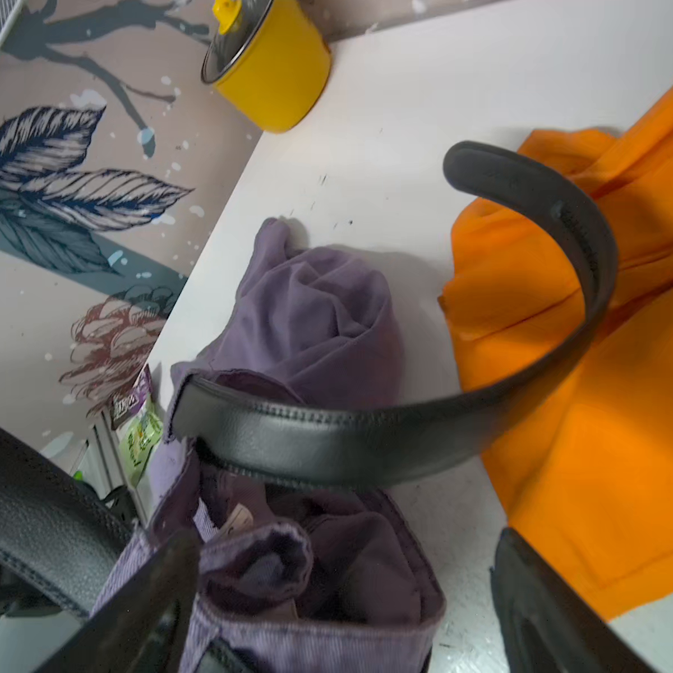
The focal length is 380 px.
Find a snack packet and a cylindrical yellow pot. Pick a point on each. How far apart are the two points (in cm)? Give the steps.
Snack packet: at (136, 419), depth ~ 59.7 cm
Cylindrical yellow pot: at (266, 64), depth ~ 51.0 cm
Difference in the image plane ~ 51.7 cm
Depth difference = 59.7 - 51.0 = 8.7 cm
Distance = sqrt(difference in the image plane**2 + depth difference**2) = sqrt(51.7**2 + 8.7**2) = 52.4 cm
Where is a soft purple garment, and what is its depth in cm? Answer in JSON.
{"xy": [308, 344], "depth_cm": 33.7}
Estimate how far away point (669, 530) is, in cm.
16.7
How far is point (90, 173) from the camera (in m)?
0.587
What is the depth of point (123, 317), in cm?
68.9
